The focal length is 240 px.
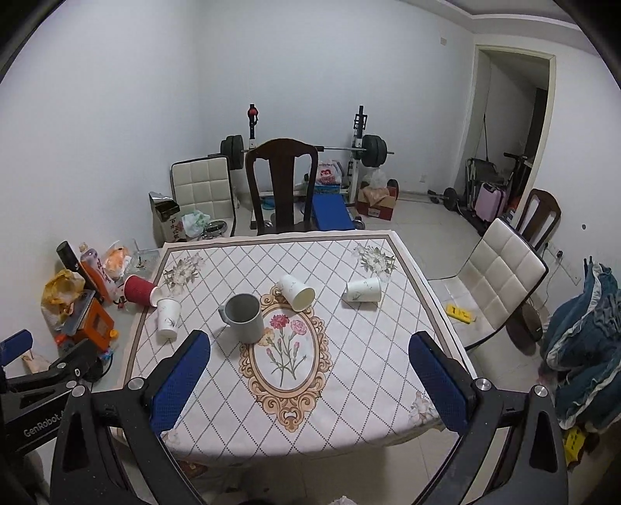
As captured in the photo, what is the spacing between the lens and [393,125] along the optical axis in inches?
85.49

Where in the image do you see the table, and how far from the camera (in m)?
(361, 381), 0.483 m

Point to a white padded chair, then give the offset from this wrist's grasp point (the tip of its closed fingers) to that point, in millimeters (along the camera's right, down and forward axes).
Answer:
[501, 280], offset (914, 39, 730)

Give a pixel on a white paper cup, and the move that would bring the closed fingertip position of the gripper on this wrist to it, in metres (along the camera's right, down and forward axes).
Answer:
(168,317), offset (-0.353, 0.098, 0.390)

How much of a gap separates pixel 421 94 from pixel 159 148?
255.7 cm

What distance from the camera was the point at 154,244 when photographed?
3.754ft

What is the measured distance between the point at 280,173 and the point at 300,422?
1.253 metres

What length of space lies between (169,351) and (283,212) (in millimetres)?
1097

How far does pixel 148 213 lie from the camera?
107.3cm

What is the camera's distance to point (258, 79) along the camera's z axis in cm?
169.1

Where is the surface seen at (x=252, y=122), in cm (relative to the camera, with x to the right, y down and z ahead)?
(-49.0, -125.3, 180.7)

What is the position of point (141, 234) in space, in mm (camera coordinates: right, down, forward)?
(-853, -153, 1008)

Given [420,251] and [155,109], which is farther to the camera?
[420,251]

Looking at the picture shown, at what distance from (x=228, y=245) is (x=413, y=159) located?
2.570m

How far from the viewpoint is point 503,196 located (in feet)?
6.652

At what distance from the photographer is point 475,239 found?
223.2 centimetres

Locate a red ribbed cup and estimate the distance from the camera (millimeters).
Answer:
(141, 290), 563 millimeters

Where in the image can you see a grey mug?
(243,317)

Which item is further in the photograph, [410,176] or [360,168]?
[410,176]

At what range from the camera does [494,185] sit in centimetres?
215.6

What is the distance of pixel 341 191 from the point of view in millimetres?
2378

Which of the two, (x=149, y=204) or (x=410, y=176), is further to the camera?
(x=410, y=176)
